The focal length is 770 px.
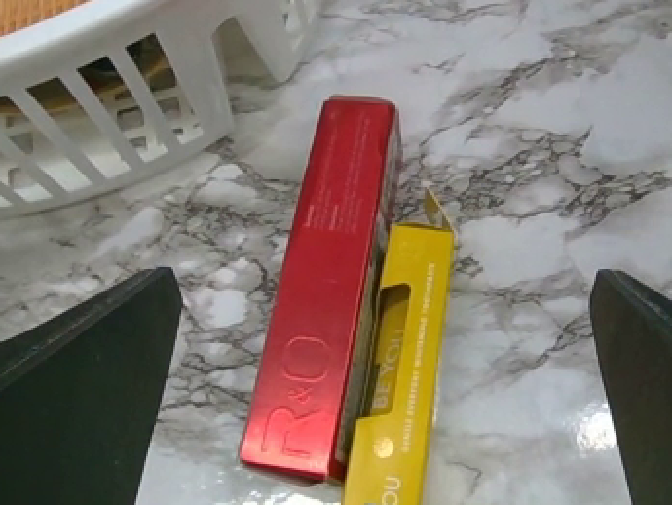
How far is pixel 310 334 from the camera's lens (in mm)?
354

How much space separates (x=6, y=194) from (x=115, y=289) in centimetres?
29.7

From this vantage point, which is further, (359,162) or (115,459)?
(359,162)

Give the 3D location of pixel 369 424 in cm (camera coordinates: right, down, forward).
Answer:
(1.5, 7.5, 34.5)

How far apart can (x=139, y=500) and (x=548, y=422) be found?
20.1 centimetres

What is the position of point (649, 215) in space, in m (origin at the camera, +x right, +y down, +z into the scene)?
(0.172, -0.020, 0.404)

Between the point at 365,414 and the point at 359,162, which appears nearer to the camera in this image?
the point at 365,414

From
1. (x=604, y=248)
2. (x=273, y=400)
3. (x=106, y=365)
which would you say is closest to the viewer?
(x=106, y=365)

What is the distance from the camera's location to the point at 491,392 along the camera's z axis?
38.1cm

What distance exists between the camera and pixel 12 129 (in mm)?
382

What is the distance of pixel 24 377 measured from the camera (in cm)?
10.0

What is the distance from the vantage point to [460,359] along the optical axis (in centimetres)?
38.9

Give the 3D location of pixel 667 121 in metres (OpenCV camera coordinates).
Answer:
(0.193, -0.076, 0.423)

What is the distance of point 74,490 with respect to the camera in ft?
0.37

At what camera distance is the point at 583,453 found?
36.4cm

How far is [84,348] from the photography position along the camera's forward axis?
0.12m

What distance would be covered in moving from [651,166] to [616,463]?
0.538 ft

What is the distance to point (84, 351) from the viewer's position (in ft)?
0.38

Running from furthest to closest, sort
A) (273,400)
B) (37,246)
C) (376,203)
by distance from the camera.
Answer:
(37,246) → (376,203) → (273,400)

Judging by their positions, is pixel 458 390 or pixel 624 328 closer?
pixel 624 328

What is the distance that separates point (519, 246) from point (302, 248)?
0.12 m

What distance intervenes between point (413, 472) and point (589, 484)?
90mm

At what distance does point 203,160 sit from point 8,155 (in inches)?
4.52
